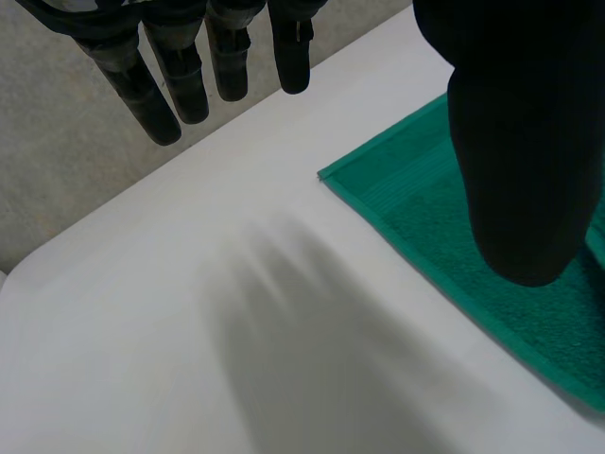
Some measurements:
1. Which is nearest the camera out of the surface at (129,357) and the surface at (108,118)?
surface at (129,357)
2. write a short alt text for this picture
a black robotic hand reaches over a white table with a green towel on it.
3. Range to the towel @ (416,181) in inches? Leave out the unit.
11.1
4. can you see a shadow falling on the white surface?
yes, a soft shadow falls across the white surface.
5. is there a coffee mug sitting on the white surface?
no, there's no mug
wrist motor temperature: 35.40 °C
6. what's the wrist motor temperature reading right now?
the wrist motor temperature reads 35.40 °C.
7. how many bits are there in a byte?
eight bits
